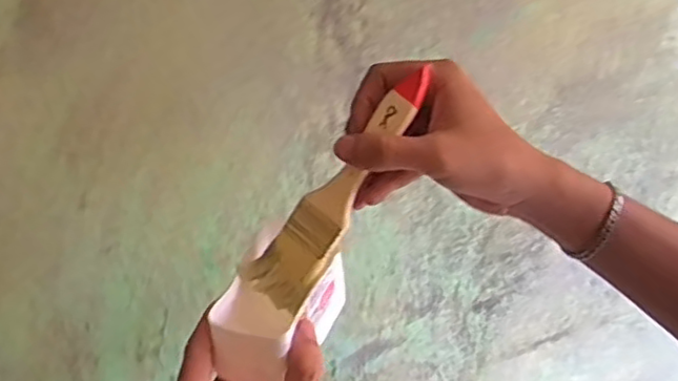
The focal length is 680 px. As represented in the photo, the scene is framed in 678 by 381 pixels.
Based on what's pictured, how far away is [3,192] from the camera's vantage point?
532 mm

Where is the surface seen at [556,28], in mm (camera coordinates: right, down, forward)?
(192, -142, 599)

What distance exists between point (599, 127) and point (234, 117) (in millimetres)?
383

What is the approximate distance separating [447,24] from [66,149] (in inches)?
12.62

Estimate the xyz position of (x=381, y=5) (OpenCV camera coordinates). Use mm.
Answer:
(33, -145, 533)

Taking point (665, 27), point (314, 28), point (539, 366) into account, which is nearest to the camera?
point (314, 28)

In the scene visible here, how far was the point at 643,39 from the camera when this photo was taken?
0.640 metres

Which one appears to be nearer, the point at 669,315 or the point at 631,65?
the point at 669,315

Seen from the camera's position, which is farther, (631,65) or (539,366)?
(539,366)

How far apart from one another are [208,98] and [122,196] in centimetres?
11.5

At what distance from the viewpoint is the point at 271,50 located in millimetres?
529

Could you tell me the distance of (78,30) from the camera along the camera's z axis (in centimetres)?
47.0

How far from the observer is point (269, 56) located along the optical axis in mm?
532

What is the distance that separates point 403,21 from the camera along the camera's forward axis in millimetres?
547

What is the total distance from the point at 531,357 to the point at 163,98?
69.8cm

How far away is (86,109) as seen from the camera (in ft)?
1.683

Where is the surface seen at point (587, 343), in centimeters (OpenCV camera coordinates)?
(36.9, 22.8, 101.4)

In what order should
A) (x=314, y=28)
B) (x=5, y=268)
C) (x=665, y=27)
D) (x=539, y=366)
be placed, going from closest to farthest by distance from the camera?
(x=314, y=28) < (x=5, y=268) < (x=665, y=27) < (x=539, y=366)

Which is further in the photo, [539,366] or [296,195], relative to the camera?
[539,366]

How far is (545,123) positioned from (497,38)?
129 mm

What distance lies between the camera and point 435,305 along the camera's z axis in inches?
32.62

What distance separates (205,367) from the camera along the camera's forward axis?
0.401m

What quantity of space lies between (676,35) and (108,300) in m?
0.596
